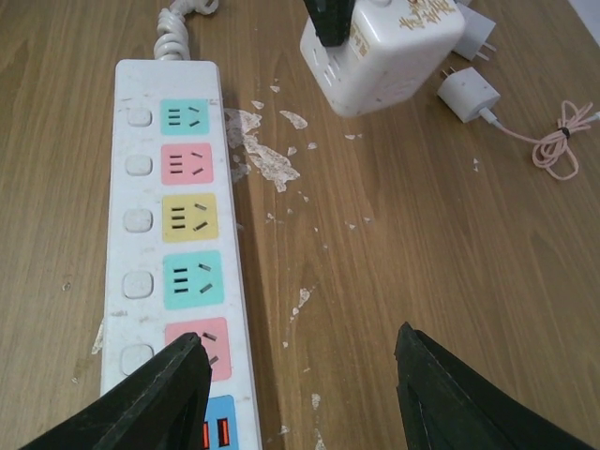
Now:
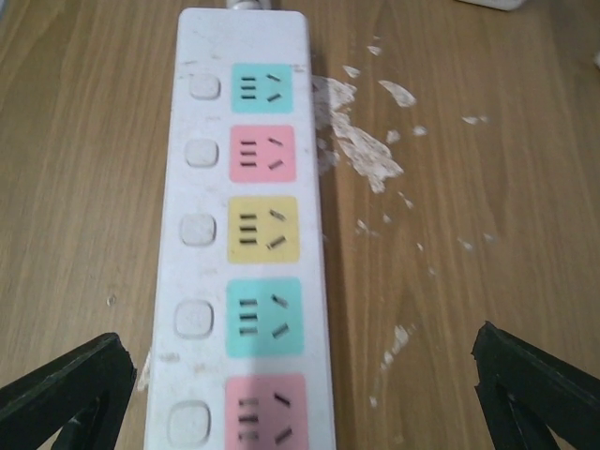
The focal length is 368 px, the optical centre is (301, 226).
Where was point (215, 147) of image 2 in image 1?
[149, 160]
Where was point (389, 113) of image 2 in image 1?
[288, 134]
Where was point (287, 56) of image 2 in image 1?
[203, 93]
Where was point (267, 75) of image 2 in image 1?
[189, 107]
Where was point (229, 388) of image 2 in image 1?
[167, 332]
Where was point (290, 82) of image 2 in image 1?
[206, 112]
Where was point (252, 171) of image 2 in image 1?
[180, 176]
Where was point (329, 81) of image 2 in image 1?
[240, 112]
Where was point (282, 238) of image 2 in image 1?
[205, 223]
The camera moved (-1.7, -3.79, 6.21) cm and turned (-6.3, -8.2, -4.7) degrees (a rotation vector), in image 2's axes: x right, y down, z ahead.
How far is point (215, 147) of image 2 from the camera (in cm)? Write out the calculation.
Same point in image 1: (149, 160)
Lens distortion: small
With the camera's turn undone = (149, 160) rotated by (6.3, 8.2, 4.7) degrees = (212, 111)
Parallax in y = 111 − 147 = -36 px
Pixels from centre = 111 − 226 = -115 px
Depth = (focal length × move down − pixels from centre × move ahead) / parallax = (368 × (-3.79) − (-115) × 6.21) / (-36) = (-1394.72 − (-714.15)) / (-36) = -680.57 / (-36) = 18.9 cm
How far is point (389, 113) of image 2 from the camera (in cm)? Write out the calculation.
Same point in image 1: (288, 134)
Lens distortion: small
With the camera's turn undone = (288, 134) rotated by (6.3, 8.2, 4.7) degrees = (351, 90)
Parallax in x = 351 − 389 = -38 px
Pixels from centre = 351 − 301 = 50 px
Depth = (focal length × move right − pixels from centre × move ahead) / parallax = (368 × (-1.7) − 50 × 6.21) / (-38) = (-625.6 − 310.5) / (-38) = -936.1 / (-38) = 24.6 cm
